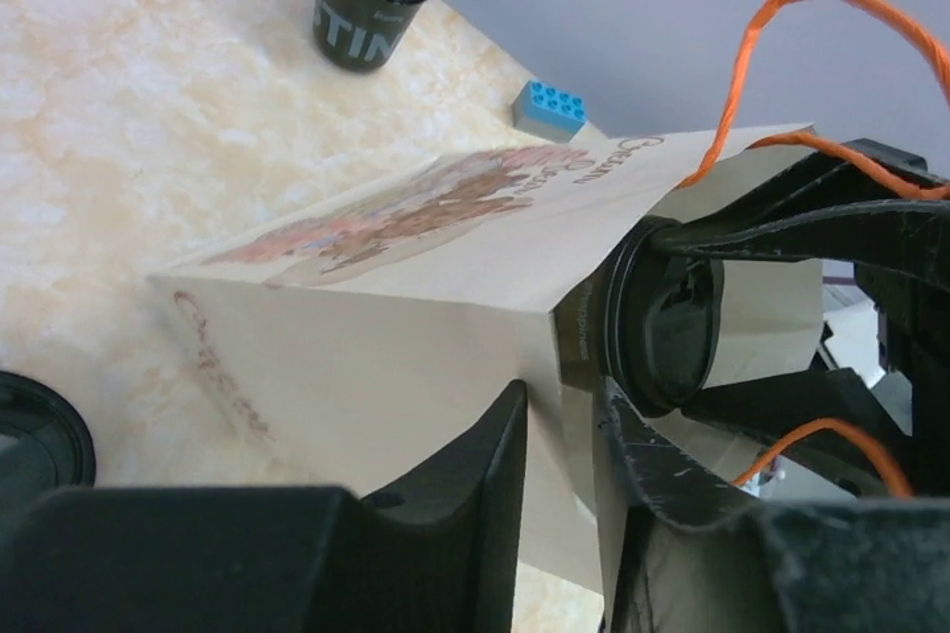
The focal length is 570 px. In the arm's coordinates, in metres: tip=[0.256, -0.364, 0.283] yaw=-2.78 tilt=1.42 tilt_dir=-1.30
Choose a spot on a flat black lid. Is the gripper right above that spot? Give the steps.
Flat black lid: pixel (31, 442)
Spot straight below the gripper: (346, 538)
Offset right in the picture ≈ -0.153 m
Offset up in the picture ≈ 0.022 m
Picture right, in the arm's axes = (cos(yaw), sin(yaw)) = (cos(-2.78), sin(-2.78)) = (-0.935, -0.354)
Picture up, in the arm's axes = (-sin(yaw), cos(yaw)) = (0.354, -0.935)
Move = offset right × picture right + offset up × picture up = -0.153 × (-0.935, -0.354) + 0.022 × (0.354, -0.935) = (0.151, 0.034) m
Goal = tip + move = (0.256, -0.364) + (0.151, 0.034) = (0.407, -0.330) m
Length of the move = √(0.151² + 0.034²) = 0.155 m
Lined up (within 0.02 m)? 0.155 ≥ 0.02, so no
